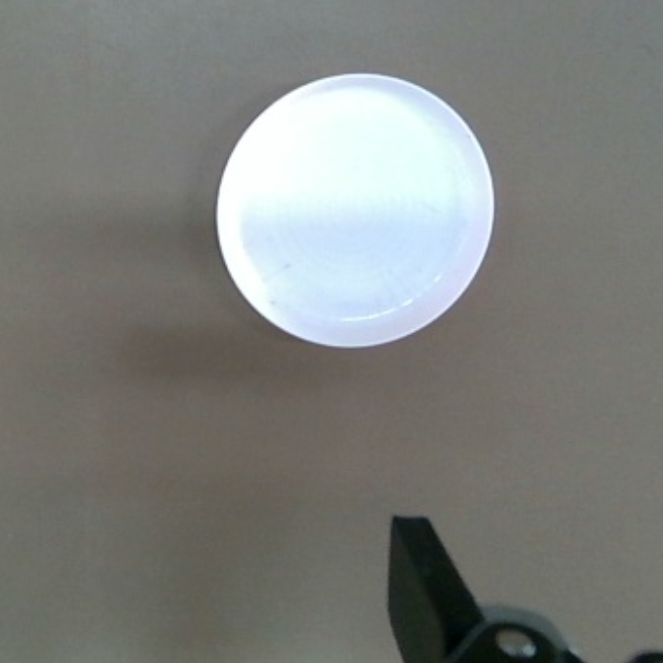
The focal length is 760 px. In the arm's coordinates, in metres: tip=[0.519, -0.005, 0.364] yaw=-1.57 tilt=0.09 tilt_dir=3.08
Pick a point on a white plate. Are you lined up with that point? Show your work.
White plate: pixel (356, 207)
Going straight down, the gripper lands at: (206, 240)
Error right in the picture: about 0.103 m
Error up in the picture: about 0.023 m
Picture right, in the arm's axes = (cos(yaw), sin(yaw)) = (cos(-1.57), sin(-1.57)) = (0.001, -1.000)
Picture up, in the arm's axes = (-sin(yaw), cos(yaw)) = (1.000, 0.001)
Move = error right * picture right + error up * picture up = 0.103 * (0.001, -1.000) + 0.023 * (1.000, 0.001) = (0.023, -0.103) m
Goal = tip + move = (0.519, -0.005) + (0.023, -0.103) = (0.542, -0.108) m
Distance to move = sqrt(0.023^2 + (-0.103)^2) = 0.106 m
Lined up (within 0.02 m)? 0.106 >= 0.02, so no
